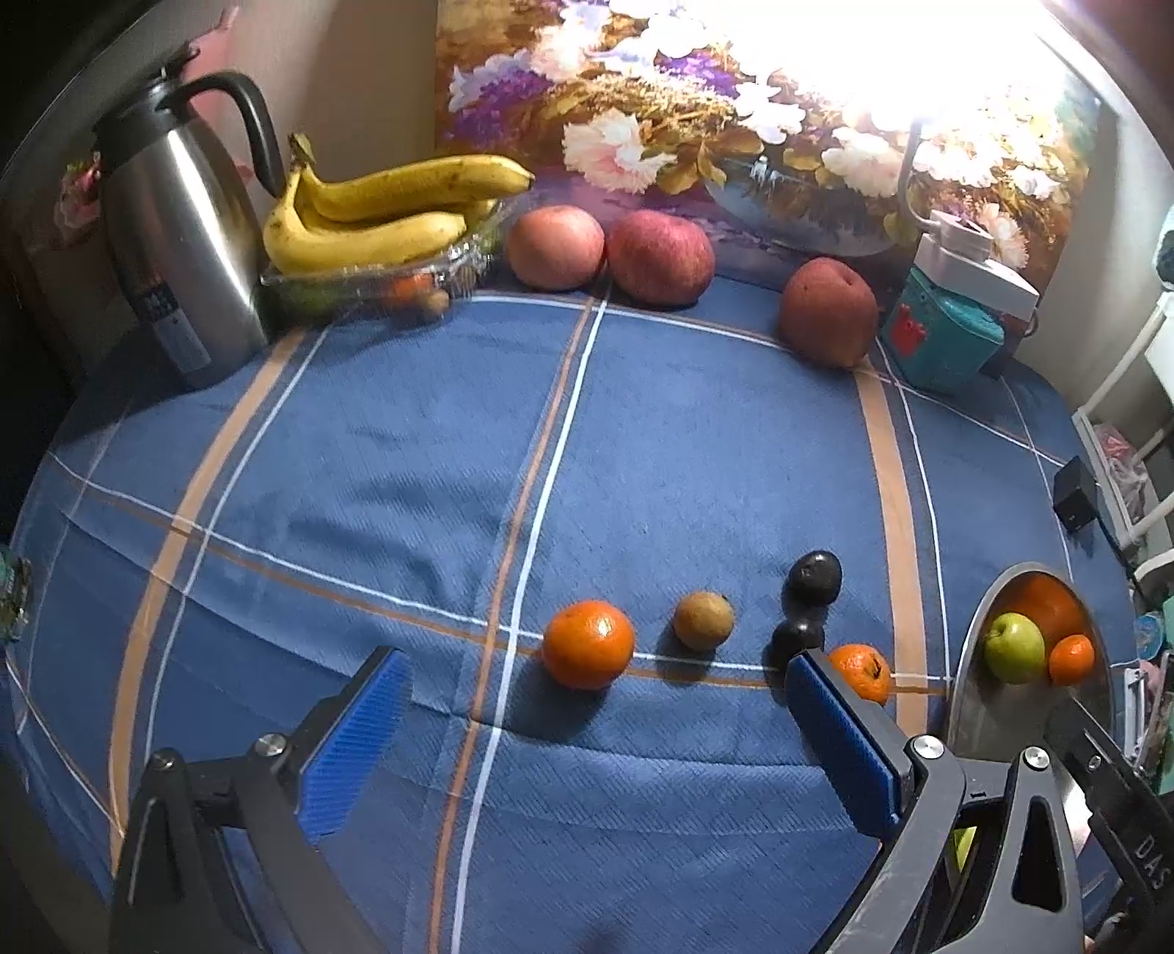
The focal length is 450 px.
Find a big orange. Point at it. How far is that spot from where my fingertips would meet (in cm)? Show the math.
Where the fingertips would meet: at (593, 633), depth ~ 13.1 cm
Big orange: at (588, 641), depth ~ 16.2 cm
Ahead = object depth - fingertip depth = 16.2 - 13.1 = 3.1 cm
Right of the fingertips ~ -0.2 cm
Down from the fingertips ~ 1.1 cm
Straight-line distance = sqrt(ahead**2 + right**2 + down**2) = sqrt(3.1**2 + (-0.2)**2 + 1.1**2) = 3.3 cm
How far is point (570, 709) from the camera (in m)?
0.177
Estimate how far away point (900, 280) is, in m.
0.293
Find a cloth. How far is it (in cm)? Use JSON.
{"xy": [226, 544], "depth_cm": 19.7}
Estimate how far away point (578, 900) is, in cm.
13.6
